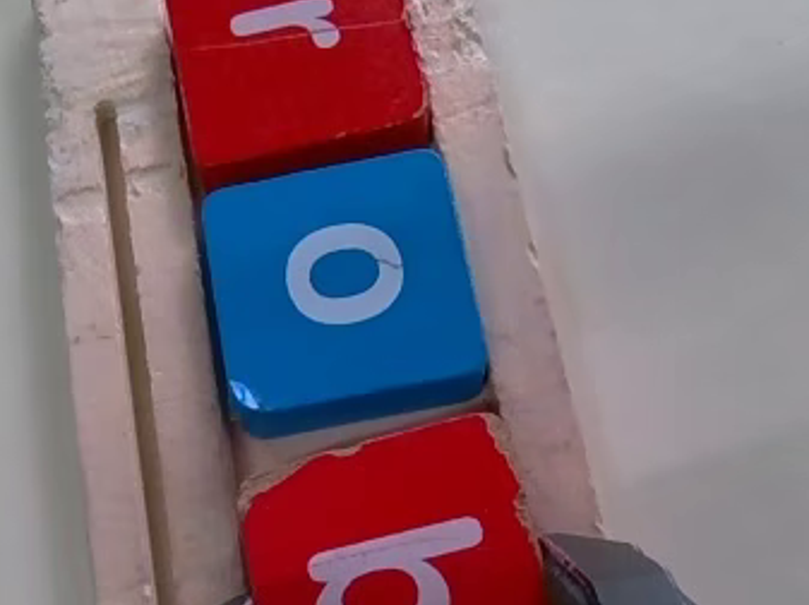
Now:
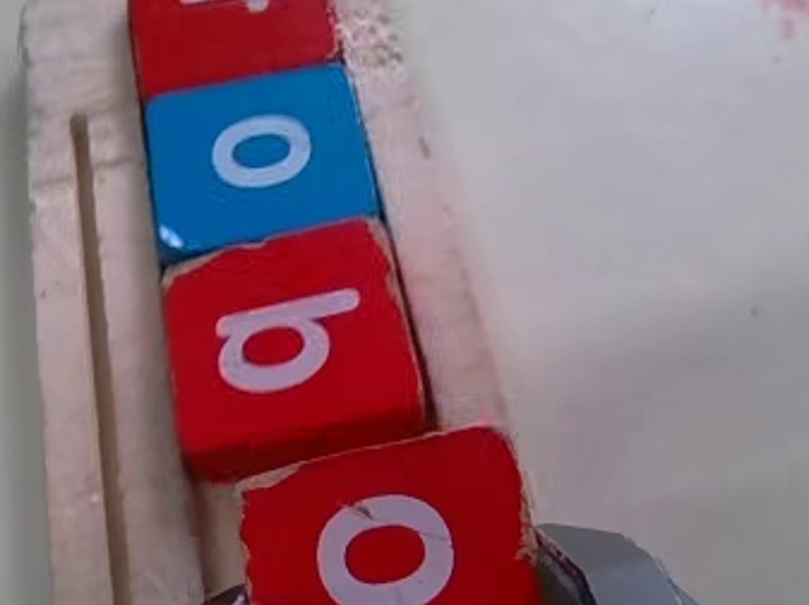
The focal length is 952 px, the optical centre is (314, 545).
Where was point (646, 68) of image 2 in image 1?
[762, 51]
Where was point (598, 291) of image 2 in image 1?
[689, 346]
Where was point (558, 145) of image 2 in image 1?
[654, 154]
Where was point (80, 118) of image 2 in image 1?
[107, 106]
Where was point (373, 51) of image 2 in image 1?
[447, 25]
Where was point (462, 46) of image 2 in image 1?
[549, 17]
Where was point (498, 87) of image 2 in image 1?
[589, 74]
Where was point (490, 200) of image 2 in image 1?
[575, 226]
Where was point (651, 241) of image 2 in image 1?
[751, 283]
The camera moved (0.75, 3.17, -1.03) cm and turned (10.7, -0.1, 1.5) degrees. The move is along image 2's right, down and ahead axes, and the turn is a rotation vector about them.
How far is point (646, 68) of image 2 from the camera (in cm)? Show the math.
Same point in image 1: (762, 51)
Lens distortion: small
Without the rotation = (762, 51) rotated by (-10.7, 0.1, -1.5) degrees = (721, 248)
Parallax in y = 248 - 68 = 180 px
Pixels from centre = 248 - 545 = -297 px
Depth = (focal length × move down - pixels from centre × move ahead) / parallax = (952 × 3.17 - (-297) × (-1.03)) / 180 = (3017.84 - 305.91) / 180 = 2711.93 / 180 = 15.1 cm
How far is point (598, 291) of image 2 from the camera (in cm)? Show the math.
Same point in image 1: (689, 346)
Lens distortion: small
Without the rotation = (689, 346) rotated by (-10.7, 0.1, -1.5) degrees = (680, 517)
Parallax in y = 517 - 291 = 226 px
Pixels from centre = 517 - 545 = -28 px
Depth = (focal length × move down - pixels from centre × move ahead) / parallax = (952 × 3.17 - (-28) × (-1.03)) / 226 = (3017.84 - 28.84) / 226 = 2989 / 226 = 13.2 cm
